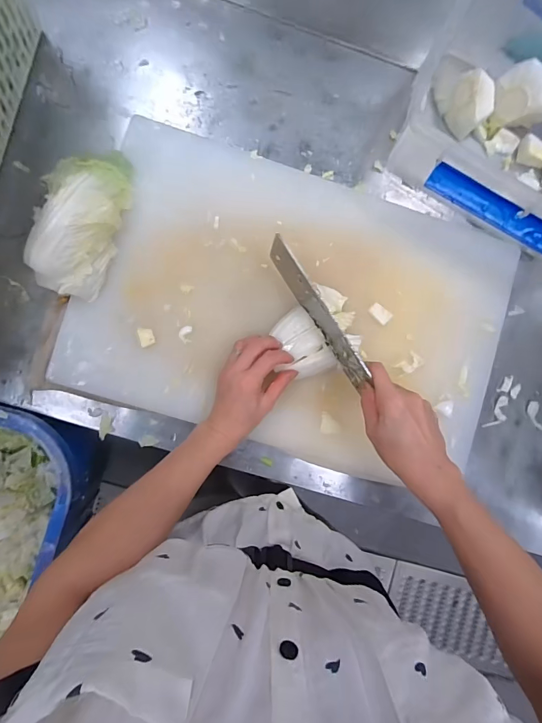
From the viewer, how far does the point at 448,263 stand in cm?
51.9

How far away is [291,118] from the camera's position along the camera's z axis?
0.525 m

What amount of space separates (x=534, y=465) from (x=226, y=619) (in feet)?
1.644

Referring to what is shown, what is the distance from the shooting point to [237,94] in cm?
52.4

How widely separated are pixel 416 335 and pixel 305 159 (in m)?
0.281

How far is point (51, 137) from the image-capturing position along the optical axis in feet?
1.643

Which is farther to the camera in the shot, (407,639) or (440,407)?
(440,407)

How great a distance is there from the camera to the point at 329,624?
255 mm

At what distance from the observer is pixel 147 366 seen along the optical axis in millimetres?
479

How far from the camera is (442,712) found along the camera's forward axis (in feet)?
0.659

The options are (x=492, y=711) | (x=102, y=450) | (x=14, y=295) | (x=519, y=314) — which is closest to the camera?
(x=492, y=711)

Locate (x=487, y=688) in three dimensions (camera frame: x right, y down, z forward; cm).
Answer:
(13.0, 19.6, 23.4)

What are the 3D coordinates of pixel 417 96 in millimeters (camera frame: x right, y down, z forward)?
(173, -313, 461)

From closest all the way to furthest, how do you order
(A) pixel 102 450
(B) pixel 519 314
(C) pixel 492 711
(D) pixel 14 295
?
(C) pixel 492 711, (D) pixel 14 295, (B) pixel 519 314, (A) pixel 102 450

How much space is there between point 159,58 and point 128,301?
337mm

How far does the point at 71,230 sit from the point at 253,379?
262 mm

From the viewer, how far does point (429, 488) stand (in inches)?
13.81

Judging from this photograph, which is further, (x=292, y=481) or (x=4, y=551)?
(x=4, y=551)

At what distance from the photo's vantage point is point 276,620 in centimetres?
25.3

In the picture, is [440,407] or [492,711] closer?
[492,711]

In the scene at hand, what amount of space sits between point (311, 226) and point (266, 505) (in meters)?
0.355

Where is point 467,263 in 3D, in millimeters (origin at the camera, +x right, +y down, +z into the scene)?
(265, -132, 526)

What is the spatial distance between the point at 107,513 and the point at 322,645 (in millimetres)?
217
